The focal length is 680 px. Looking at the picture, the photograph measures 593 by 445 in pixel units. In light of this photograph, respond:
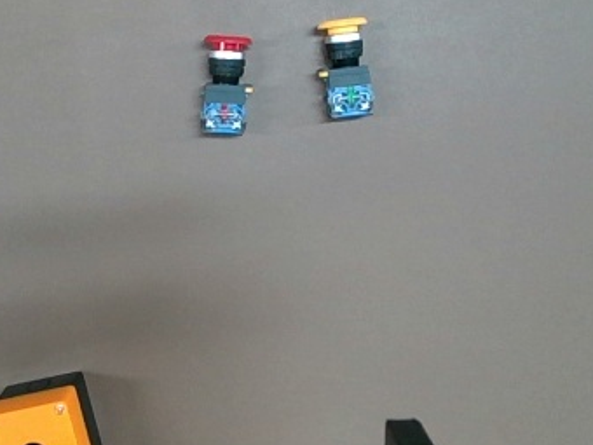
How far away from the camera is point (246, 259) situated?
22.56 inches

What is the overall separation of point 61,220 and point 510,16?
405 mm

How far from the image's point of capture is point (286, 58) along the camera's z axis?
545mm

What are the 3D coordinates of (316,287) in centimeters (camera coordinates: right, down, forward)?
(1.6, 5.4, 58.2)

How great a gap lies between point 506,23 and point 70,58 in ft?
1.166

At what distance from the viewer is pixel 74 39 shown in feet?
1.730

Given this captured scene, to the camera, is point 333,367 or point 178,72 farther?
point 333,367

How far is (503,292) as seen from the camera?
59.7cm

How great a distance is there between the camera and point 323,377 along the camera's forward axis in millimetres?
598

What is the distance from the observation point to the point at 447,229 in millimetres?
583

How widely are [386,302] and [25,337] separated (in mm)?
312

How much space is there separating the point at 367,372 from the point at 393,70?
0.258 metres

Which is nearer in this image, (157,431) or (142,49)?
(142,49)

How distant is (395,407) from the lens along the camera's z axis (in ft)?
1.996

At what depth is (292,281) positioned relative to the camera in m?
0.580

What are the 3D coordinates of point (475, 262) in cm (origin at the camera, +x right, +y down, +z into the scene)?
(15.0, 3.3, 59.1)

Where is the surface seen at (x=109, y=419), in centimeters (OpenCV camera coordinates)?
(-16.5, 17.3, 58.8)

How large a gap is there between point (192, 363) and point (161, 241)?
0.363 feet

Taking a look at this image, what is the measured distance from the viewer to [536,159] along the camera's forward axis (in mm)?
579

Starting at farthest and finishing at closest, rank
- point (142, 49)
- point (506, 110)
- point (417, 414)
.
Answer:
1. point (417, 414)
2. point (506, 110)
3. point (142, 49)

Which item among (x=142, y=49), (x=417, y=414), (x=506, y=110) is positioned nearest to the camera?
(x=142, y=49)

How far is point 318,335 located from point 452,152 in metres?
0.191
